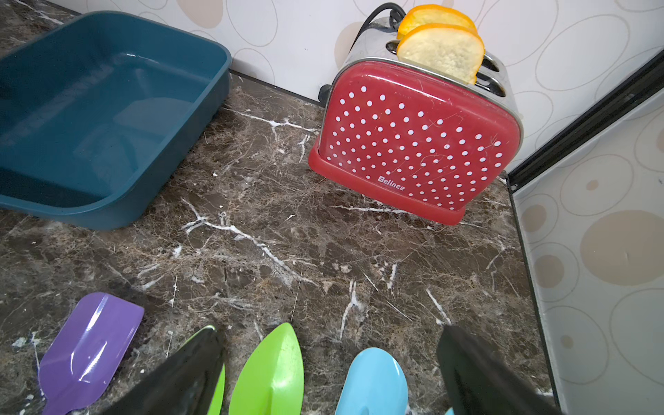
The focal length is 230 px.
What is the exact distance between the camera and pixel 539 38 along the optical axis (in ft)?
1.21

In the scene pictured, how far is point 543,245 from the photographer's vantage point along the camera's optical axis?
0.45 meters

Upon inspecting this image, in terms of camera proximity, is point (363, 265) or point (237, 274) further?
point (363, 265)

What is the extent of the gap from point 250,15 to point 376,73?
0.35 metres

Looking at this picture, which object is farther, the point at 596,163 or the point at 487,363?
the point at 596,163

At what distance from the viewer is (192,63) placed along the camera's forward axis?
1.457 ft

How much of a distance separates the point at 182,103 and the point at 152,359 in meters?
0.38

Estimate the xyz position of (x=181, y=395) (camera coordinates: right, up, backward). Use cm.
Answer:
(-4.6, -5.4, -7.1)

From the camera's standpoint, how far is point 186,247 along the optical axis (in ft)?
1.00

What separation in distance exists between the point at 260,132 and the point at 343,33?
0.774ft

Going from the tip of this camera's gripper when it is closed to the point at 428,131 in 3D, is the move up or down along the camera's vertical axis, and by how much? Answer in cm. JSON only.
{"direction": "up", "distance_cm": 13.5}

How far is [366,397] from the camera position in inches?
9.88

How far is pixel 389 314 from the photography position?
12.37 inches

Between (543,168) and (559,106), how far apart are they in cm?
11.9

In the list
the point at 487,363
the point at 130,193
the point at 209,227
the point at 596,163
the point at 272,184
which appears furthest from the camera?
the point at 596,163

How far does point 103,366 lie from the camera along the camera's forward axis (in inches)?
9.06

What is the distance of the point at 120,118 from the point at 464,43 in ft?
1.66

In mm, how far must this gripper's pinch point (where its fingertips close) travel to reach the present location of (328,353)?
215

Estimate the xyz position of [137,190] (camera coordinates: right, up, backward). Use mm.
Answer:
(-228, 17, -272)

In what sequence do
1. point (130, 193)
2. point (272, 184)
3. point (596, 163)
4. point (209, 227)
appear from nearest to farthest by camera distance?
1. point (130, 193)
2. point (209, 227)
3. point (272, 184)
4. point (596, 163)

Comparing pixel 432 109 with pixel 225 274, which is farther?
pixel 225 274

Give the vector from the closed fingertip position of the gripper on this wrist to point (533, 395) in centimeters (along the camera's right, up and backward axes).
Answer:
(5.3, 0.4, 3.4)

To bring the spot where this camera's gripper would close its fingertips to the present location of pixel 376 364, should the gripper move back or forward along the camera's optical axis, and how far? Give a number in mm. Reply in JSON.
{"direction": "forward", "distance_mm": 170}

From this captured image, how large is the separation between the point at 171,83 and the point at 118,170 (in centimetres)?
20.3

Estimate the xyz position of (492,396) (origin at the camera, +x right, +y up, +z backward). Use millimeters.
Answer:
(46, -50, -66)

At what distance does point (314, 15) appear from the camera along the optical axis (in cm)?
42.9

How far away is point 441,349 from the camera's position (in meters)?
0.09
